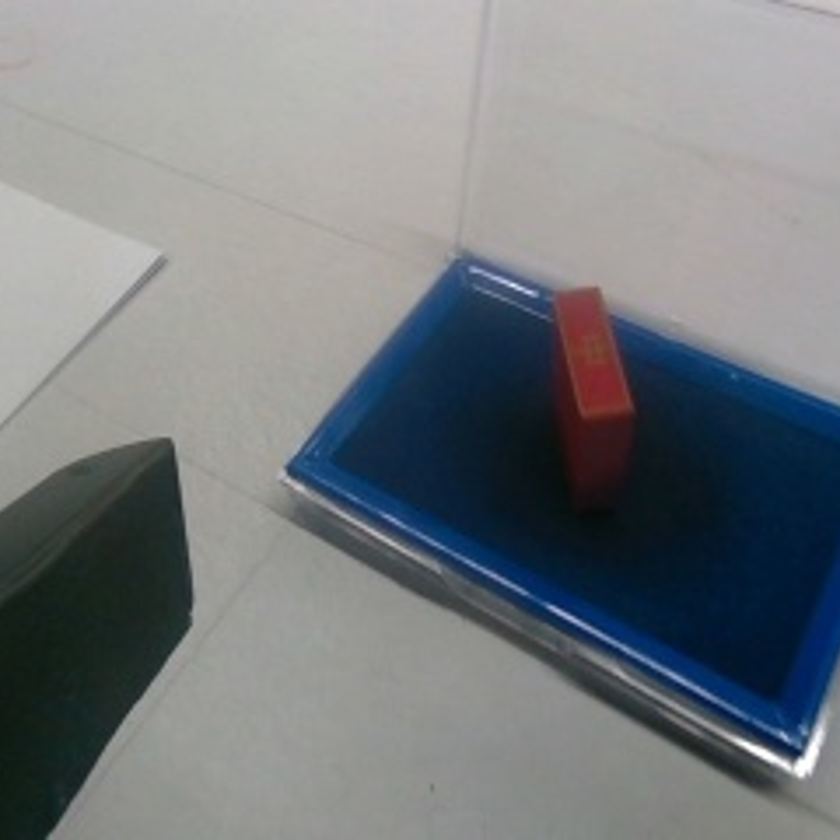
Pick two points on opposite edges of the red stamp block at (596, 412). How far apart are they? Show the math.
Actual span ≈ 4.9 cm
Edges: (592, 288), (599, 505)
Span in pixels = √((599 − 592)² + (505 − 288)²) = 217 px
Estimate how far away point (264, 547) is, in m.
0.199
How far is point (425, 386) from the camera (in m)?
0.200
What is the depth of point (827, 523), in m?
0.174
